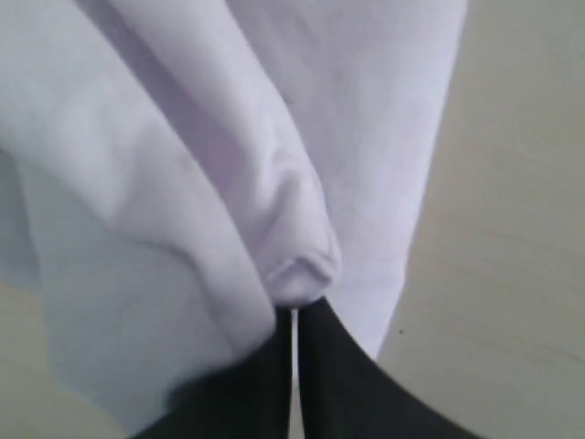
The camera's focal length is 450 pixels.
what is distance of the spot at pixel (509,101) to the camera 13.7 centimetres
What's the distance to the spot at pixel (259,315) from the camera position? 9.9 centimetres
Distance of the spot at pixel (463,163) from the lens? 14.6 centimetres
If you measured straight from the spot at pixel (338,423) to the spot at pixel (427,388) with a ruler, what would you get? 12.5 centimetres
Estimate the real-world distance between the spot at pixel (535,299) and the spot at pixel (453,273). 2.7 centimetres
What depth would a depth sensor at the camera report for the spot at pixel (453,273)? 15.7 centimetres
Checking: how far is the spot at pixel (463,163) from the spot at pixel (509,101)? 2.2 centimetres
